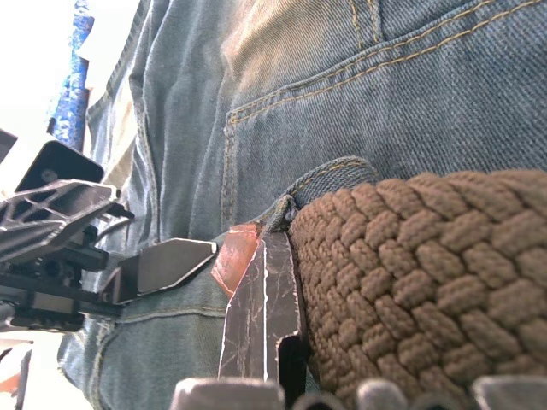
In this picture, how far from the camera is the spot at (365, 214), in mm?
69 millimeters from the camera.
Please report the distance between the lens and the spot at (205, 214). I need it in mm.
193 millimeters from the camera.
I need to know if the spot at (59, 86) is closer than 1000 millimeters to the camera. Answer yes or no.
Yes.
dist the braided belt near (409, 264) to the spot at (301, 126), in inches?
Straight line: 3.6 inches.
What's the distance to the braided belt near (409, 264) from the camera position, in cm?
Estimated at 5.9 centimeters.
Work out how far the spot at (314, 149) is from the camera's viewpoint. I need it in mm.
Maybe 134 millimeters.
